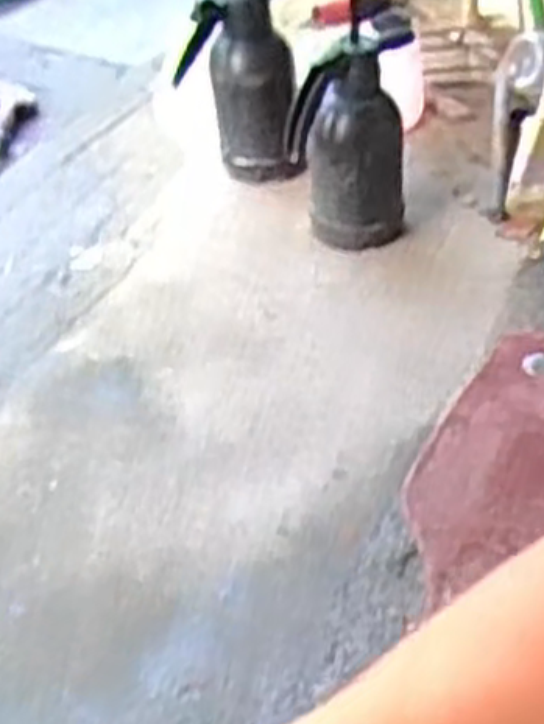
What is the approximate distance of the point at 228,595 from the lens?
1139mm

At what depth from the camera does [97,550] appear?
1.180 metres

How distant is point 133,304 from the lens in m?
1.521

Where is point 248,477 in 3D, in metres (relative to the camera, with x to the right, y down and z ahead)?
(-0.024, 0.126, 1.261)

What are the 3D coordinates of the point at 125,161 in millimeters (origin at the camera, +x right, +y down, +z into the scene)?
(-231, -322, 1888)

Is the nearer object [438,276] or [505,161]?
[438,276]

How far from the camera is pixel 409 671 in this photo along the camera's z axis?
432mm

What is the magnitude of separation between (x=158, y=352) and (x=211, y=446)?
182 millimetres

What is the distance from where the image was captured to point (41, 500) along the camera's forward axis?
48.75 inches

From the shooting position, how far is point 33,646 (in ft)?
3.616

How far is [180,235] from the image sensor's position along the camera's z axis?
5.349 ft

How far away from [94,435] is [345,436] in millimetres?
279

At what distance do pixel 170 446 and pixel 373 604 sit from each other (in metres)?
0.315

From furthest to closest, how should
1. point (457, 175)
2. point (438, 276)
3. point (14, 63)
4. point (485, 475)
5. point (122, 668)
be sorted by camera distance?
1. point (14, 63)
2. point (457, 175)
3. point (438, 276)
4. point (485, 475)
5. point (122, 668)

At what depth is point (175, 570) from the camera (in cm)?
116.3

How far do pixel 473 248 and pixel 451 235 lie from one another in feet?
0.134

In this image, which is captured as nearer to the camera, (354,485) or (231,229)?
(354,485)

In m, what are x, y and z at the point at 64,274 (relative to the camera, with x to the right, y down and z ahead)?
(-0.277, -0.117, 1.597)

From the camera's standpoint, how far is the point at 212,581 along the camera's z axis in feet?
3.785

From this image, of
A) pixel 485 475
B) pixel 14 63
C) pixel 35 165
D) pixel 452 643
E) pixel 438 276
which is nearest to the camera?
pixel 452 643

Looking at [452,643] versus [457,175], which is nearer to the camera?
[452,643]

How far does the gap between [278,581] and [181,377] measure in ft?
1.115

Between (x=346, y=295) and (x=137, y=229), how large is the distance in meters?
0.356
